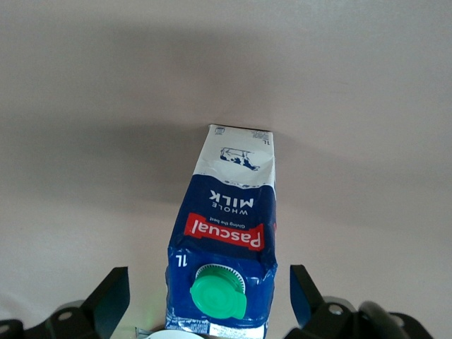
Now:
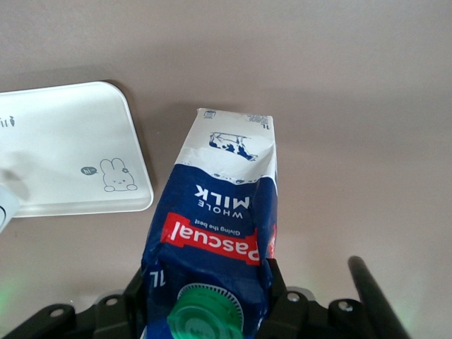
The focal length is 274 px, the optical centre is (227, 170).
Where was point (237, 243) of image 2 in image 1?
moved
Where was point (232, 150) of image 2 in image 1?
moved
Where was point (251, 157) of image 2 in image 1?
moved
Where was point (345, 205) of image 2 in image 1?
[162, 207]
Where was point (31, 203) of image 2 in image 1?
out of view
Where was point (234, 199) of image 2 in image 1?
moved
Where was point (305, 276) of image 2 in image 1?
hidden
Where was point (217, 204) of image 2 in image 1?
moved
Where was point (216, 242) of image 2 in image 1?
moved
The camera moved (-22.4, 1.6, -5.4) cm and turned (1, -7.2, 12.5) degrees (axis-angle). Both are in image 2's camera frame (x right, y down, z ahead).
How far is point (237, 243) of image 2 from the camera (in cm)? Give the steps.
Match in image 1: it moved, so can't triangulate
Depth ~ 14.5 cm
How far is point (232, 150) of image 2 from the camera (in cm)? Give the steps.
Match in image 1: it moved, so can't triangulate
Depth ~ 21.4 cm
